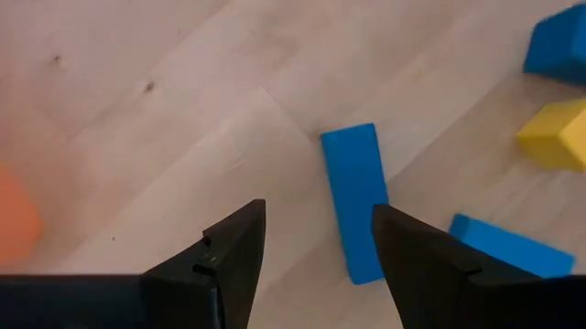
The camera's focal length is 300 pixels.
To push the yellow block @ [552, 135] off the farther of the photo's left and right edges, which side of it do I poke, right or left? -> Right
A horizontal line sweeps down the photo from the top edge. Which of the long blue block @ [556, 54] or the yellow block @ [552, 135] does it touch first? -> The long blue block
